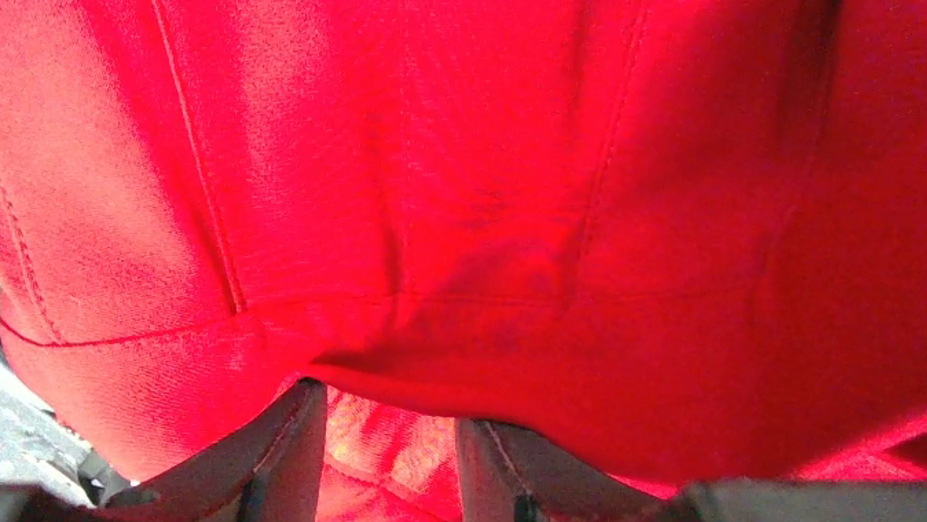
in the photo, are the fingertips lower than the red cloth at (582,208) yes
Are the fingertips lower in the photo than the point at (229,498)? no
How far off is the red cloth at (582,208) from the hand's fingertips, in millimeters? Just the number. 63
